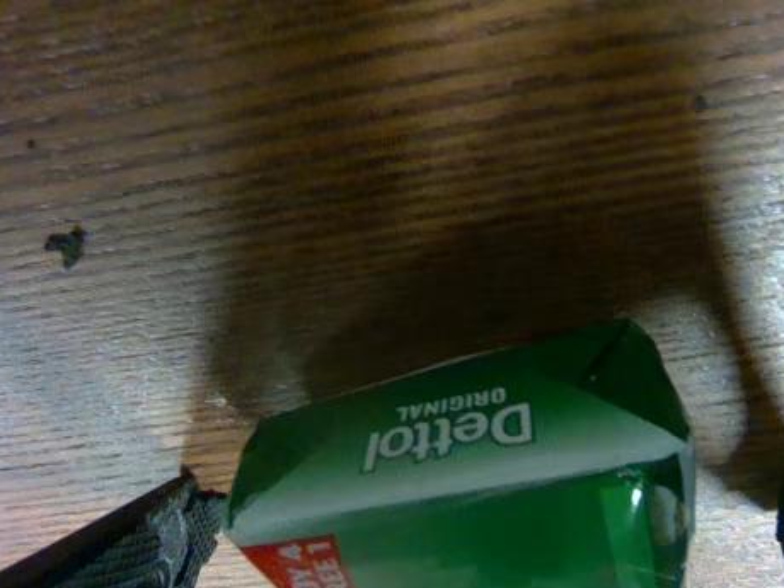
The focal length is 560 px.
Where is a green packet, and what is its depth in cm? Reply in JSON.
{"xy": [471, 488], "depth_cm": 6.0}
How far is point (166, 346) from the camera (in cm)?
8.0
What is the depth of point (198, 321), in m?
0.077
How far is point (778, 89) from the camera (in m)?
0.063
